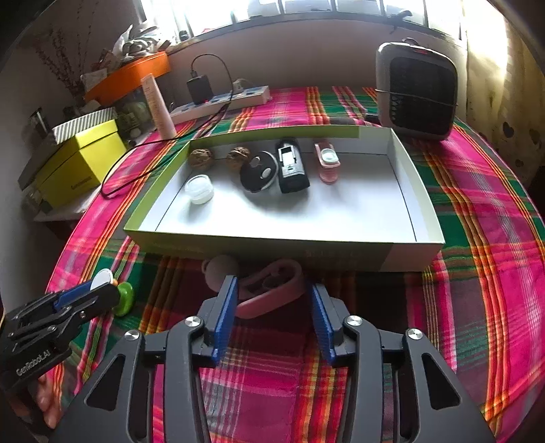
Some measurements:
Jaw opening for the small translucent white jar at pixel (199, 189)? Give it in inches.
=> 1.0 inches
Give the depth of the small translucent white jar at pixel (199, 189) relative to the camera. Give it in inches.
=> 7.5 inches
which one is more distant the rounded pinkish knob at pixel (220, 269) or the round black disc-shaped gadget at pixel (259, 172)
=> The round black disc-shaped gadget
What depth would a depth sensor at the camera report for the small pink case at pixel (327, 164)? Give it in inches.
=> 6.9 inches
